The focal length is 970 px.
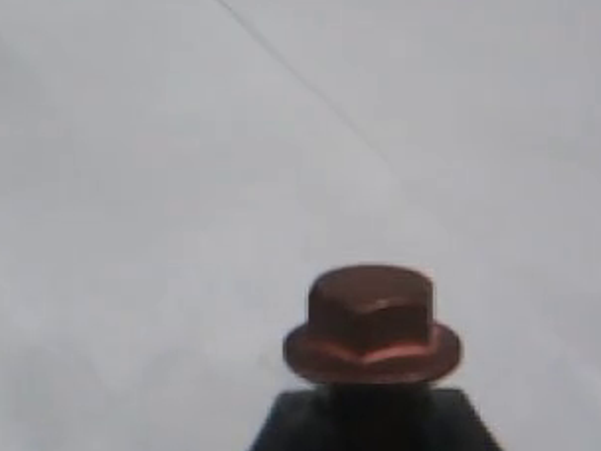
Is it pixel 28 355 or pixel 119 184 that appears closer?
pixel 28 355

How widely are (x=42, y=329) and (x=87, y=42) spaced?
223 mm

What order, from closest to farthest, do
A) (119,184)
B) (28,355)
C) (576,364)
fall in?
(28,355) < (119,184) < (576,364)

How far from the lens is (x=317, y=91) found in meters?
0.702

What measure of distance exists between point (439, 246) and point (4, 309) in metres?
0.317

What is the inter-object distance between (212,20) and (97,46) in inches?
4.65

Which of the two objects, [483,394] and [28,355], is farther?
[483,394]

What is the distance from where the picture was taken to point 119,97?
1.921 feet

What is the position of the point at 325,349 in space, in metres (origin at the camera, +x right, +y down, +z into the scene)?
(0.003, 0.014, 0.110)

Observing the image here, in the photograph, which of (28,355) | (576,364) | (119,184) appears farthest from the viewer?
(576,364)

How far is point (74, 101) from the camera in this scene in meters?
0.560

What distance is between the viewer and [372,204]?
655 millimetres

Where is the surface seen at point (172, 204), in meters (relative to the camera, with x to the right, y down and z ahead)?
(-0.071, -0.012, 0.549)

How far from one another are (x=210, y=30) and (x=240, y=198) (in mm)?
163

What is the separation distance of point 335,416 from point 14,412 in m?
0.335

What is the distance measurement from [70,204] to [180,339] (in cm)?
9.1

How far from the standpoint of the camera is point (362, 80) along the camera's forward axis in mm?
679

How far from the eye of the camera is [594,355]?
0.660 metres

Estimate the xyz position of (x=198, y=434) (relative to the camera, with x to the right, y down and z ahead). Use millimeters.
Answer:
(-46, 96, 457)

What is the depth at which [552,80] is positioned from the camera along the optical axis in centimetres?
60.9

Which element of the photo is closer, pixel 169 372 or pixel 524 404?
pixel 169 372

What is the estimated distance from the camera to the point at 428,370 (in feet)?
0.352

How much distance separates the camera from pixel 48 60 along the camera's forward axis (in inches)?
22.56
